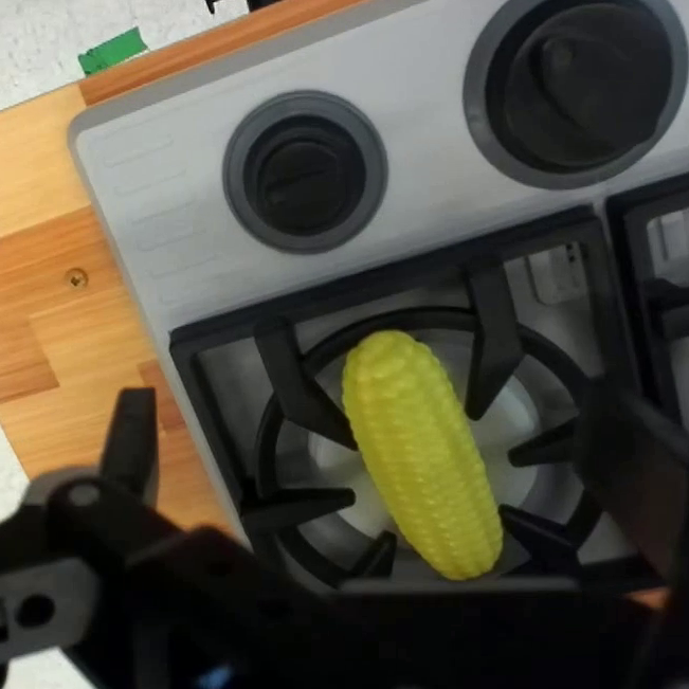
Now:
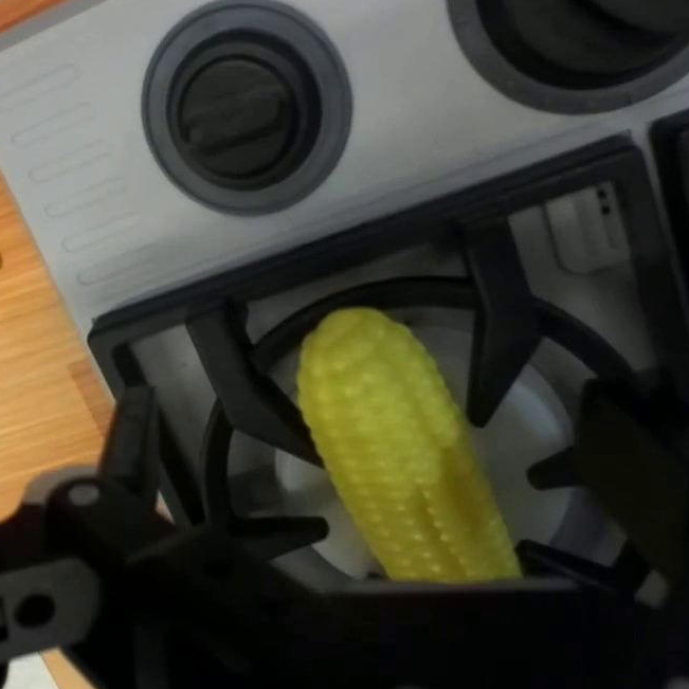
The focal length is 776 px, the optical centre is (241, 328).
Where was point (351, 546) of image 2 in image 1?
[372, 509]
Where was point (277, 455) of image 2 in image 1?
[313, 440]
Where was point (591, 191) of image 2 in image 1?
[562, 246]
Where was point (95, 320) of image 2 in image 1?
[171, 332]
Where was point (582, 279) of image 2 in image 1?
[553, 310]
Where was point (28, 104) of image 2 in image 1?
[130, 162]
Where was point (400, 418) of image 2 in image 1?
[423, 414]
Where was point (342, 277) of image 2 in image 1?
[373, 304]
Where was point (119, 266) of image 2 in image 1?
[194, 289]
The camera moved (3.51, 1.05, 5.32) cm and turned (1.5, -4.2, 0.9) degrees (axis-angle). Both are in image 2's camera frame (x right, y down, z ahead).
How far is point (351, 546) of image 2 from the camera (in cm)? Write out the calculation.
Same point in image 1: (372, 509)
Lens distortion: small
Corrected for the turn = (372, 509) rotated by (-1.5, 4.2, -0.9) degrees = (435, 531)
Parallax in x = 435 − 351 = 84 px
Pixels from centre = 435 − 241 = 194 px
Depth = (focal length × move right − pixels from centre × move ahead) ÷ parallax = (776 × 3.51 − 194 × 5.32) ÷ 84 = (2723.76 − 1032.08) ÷ 84 = 1691.68 ÷ 84 = 20.1 cm
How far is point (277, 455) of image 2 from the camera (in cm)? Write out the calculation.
Same point in image 1: (313, 440)
Lens distortion: small
Corrected for the turn = (313, 440) rotated by (-1.5, 4.2, -0.9) degrees = (373, 460)
Parallax in x = 373 − 277 = 96 px
Pixels from centre = 373 − 241 = 132 px
Depth = (focal length × move right − pixels from centre × move ahead) ÷ parallax = (776 × 3.51 − 132 × 5.32) ÷ 96 = (2723.76 − 702.24) ÷ 96 = 2021.52 ÷ 96 = 21.1 cm
